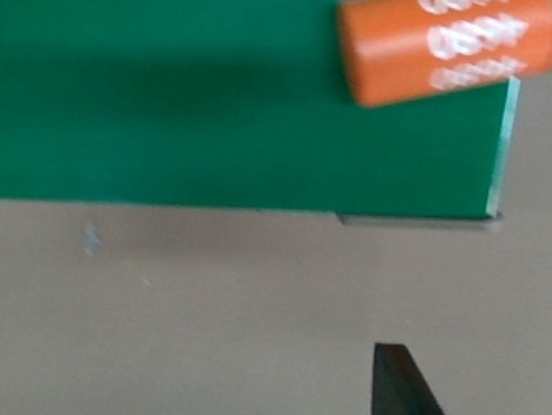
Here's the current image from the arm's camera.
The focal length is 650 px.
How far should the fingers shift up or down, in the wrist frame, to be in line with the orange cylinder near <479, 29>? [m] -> up 0.086
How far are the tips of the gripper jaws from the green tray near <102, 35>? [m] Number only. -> 0.161
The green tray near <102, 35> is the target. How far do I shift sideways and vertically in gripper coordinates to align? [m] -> left 0.044; up 0.083
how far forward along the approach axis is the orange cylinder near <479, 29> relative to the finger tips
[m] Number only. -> 0.111
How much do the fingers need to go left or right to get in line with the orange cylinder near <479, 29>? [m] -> right 0.114
